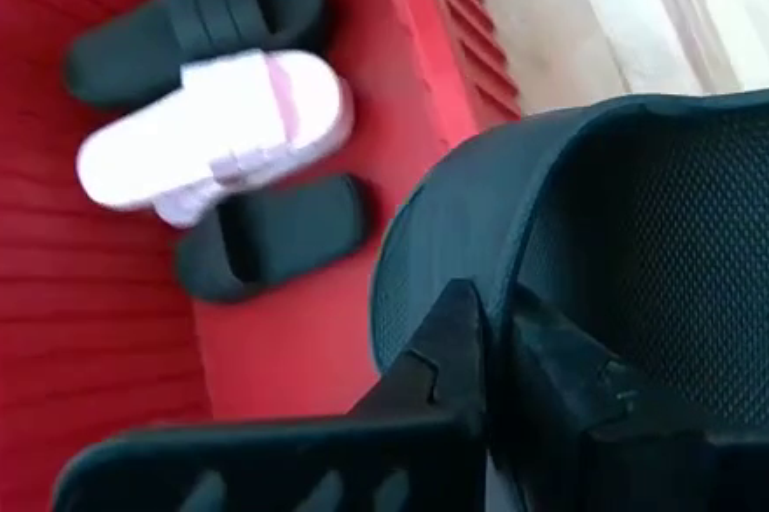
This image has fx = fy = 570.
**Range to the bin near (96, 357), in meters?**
That's 0.482 m.

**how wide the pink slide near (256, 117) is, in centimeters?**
About 11.4 cm.

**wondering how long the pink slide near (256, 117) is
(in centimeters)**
around 23.9 cm

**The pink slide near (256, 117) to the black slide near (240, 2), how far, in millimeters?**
109 mm

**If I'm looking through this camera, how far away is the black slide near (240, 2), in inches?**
About 19.2 in from the camera.

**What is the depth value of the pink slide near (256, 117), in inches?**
Roughly 18.3 in.

